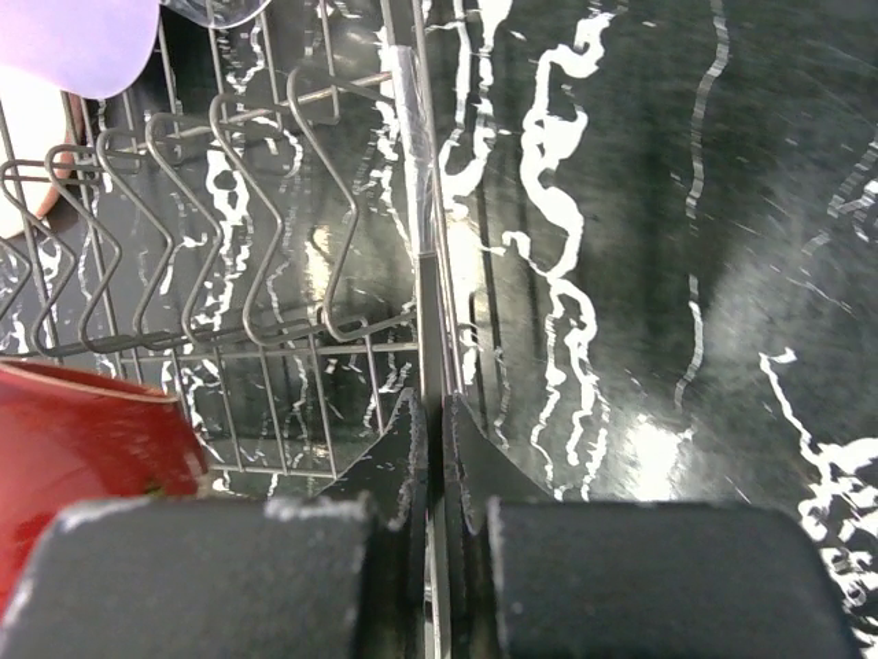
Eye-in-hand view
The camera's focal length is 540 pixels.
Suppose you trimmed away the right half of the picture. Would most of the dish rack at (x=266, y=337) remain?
Yes.

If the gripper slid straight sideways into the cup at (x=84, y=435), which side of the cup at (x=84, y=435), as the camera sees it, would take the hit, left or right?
Right.

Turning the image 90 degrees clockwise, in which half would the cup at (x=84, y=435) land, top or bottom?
Top.

